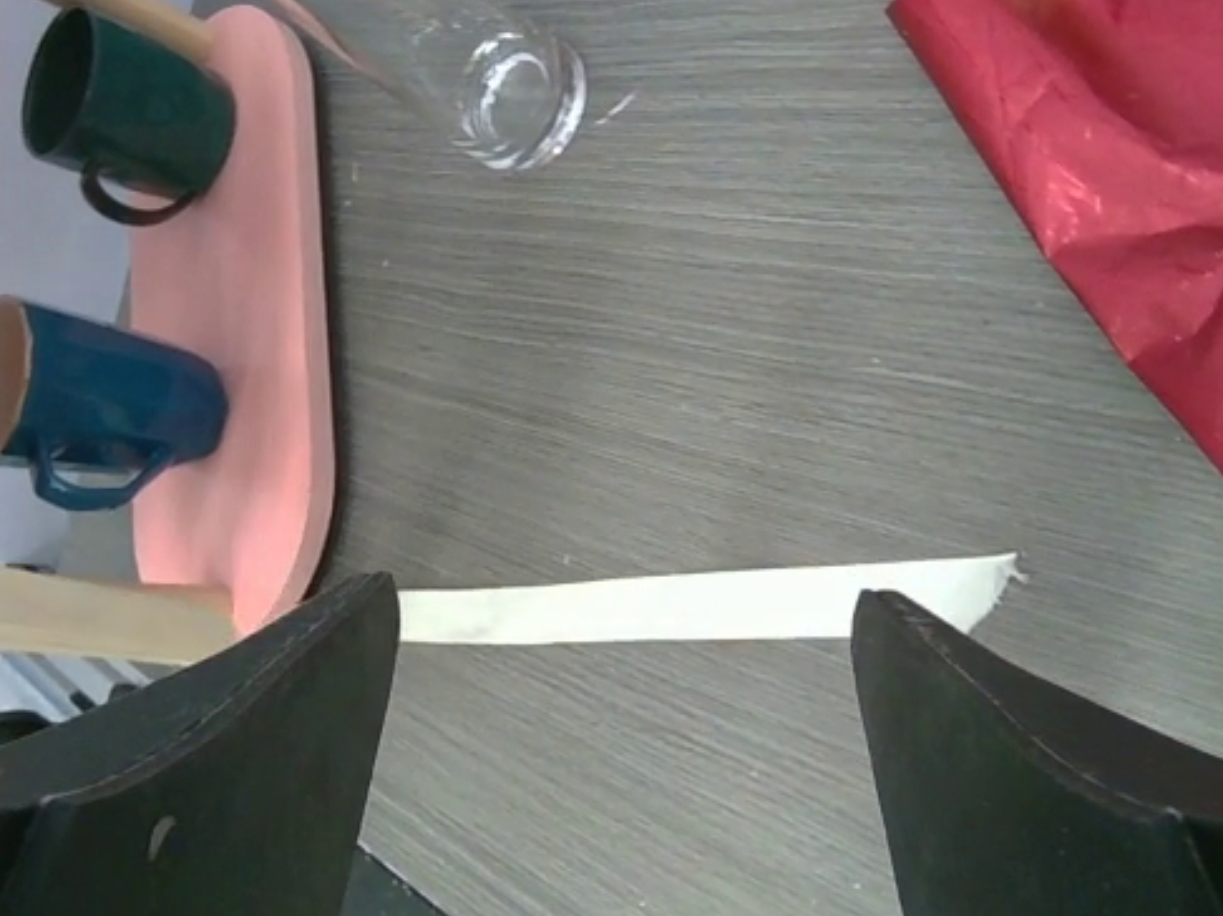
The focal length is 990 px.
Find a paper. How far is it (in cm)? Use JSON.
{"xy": [753, 605], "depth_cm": 37.3}
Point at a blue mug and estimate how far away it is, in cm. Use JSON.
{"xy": [94, 403], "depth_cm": 48.2}
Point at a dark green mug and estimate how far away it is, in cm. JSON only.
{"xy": [117, 109], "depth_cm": 52.2}
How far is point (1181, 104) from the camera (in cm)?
27.6
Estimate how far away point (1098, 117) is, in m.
0.291
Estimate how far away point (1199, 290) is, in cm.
27.2
